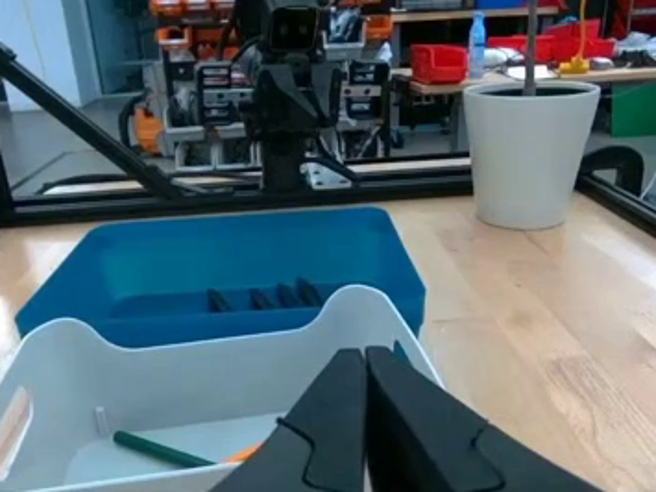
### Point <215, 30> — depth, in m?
2.316 m

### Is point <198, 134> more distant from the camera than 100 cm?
yes

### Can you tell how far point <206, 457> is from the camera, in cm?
32.6 cm

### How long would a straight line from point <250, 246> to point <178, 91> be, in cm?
203.8 cm

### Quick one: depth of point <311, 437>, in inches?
2.7 in

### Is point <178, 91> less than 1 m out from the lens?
no

